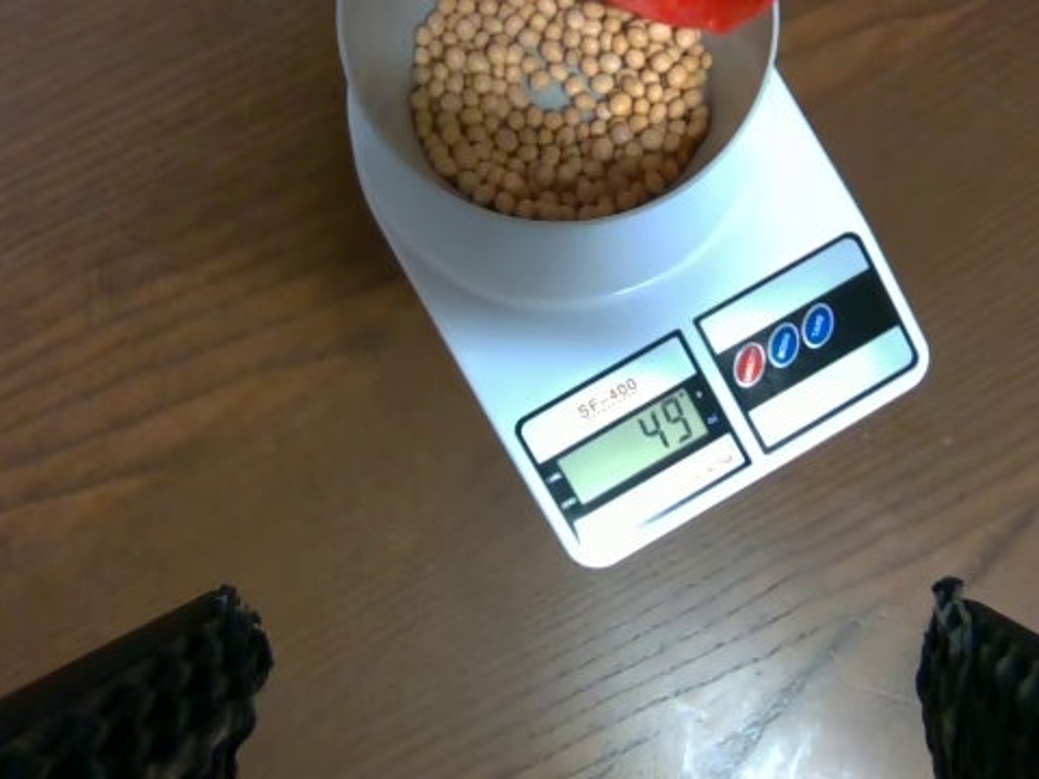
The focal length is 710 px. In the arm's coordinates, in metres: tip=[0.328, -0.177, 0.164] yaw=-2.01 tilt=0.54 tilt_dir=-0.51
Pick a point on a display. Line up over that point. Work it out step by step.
Display: at (665, 425)
Spot straight below the gripper: (573, 524)
Gap right in the image ≈ 0.032 m
Gap up in the image ≈ 0.035 m
Image right, in the arm's axes = (cos(yaw), sin(yaw)) = (cos(-2.01), sin(-2.01)) = (-0.425, -0.905)
Image up, in the arm's axes = (-sin(yaw), cos(yaw)) = (0.905, -0.425)
Move = gap right × image right + gap up × image up = 0.032 × (-0.425, -0.905) + 0.035 × (0.905, -0.425) = (0.018, -0.044) m
New position = tip + move = (0.328, -0.177) + (0.018, -0.044) = (0.346, -0.221) m
Distance to move = √(0.018² + (-0.044)²) = 0.048 m
Lined up before moving (within 0.02 m)? 0.048 ≥ 0.02, so no
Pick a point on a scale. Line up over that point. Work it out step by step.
Scale: at (661, 381)
Spot straight below the gripper: (573, 524)
Gap right in the image ≈ 0.030 m
Gap up in the image ≈ 0.049 m
Image right, in the arm's axes = (cos(yaw), sin(yaw)) = (cos(-2.01), sin(-2.01)) = (-0.425, -0.905)
Image up, in the arm's axes = (-sin(yaw), cos(yaw)) = (0.905, -0.425)
Move = gap right × image right + gap up × image up = 0.030 × (-0.425, -0.905) + 0.049 × (0.905, -0.425) = (0.032, -0.048) m
New position = tip + move = (0.328, -0.177) + (0.032, -0.048) = (0.360, -0.225) m
Distance to move = √(0.032² + (-0.048)²) = 0.058 m
Lined up before moving (within 0.02 m)? 0.058 ≥ 0.02, so no
